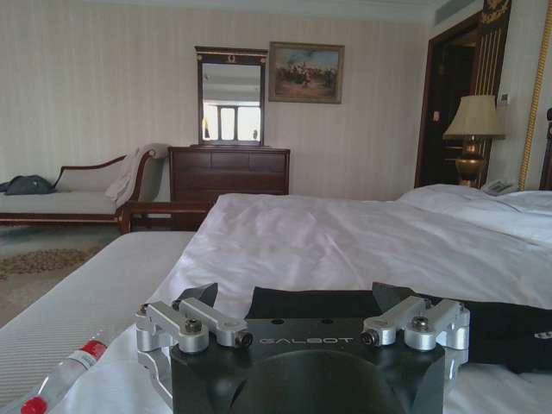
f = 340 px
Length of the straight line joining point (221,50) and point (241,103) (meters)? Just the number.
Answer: 0.550
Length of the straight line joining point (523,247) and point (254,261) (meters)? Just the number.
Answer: 0.784
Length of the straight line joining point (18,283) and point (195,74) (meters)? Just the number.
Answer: 2.480
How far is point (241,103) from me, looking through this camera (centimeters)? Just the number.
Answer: 361.7
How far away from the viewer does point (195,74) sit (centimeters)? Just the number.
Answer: 355.0
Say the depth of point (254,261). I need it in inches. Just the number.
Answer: 31.5
